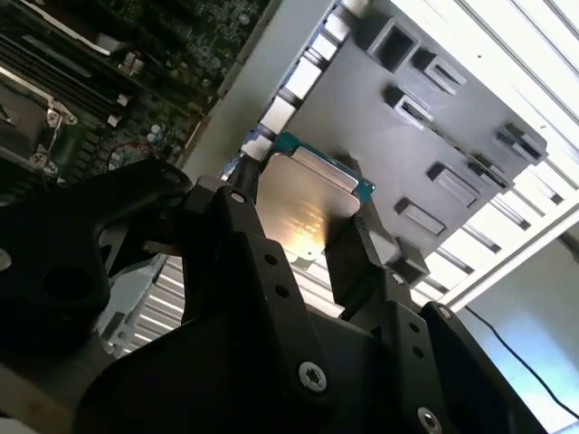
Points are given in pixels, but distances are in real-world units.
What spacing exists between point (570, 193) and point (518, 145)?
4.66 inches

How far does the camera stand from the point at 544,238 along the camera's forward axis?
40.2 centimetres

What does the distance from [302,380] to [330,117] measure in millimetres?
294

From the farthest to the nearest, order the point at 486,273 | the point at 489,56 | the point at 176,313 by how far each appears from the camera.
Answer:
1. the point at 176,313
2. the point at 486,273
3. the point at 489,56

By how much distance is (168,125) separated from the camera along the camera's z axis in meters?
0.312

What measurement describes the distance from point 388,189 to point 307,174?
247 mm

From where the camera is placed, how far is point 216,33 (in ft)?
0.900

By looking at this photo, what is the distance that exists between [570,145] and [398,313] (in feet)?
1.203

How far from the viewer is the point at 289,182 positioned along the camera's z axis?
0.453 feet

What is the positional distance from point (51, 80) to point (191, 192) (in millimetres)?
263

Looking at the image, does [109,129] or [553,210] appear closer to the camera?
[109,129]

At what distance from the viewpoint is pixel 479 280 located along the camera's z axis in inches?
17.27

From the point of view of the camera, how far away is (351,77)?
30.9 centimetres

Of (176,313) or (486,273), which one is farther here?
(176,313)

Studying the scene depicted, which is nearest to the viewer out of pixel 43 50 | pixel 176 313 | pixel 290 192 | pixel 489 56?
pixel 290 192

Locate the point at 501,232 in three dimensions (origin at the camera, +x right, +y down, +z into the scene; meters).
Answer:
(0.240, 0.019, 0.401)

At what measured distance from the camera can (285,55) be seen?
14.4 centimetres

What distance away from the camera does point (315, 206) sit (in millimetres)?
144

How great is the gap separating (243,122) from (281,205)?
0.143ft

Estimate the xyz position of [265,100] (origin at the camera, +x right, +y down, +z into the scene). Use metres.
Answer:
(-0.010, -0.050, 0.153)

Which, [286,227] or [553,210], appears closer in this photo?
[286,227]

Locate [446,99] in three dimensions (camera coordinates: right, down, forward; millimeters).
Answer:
(141, -105, 317)

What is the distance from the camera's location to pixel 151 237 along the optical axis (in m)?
0.100
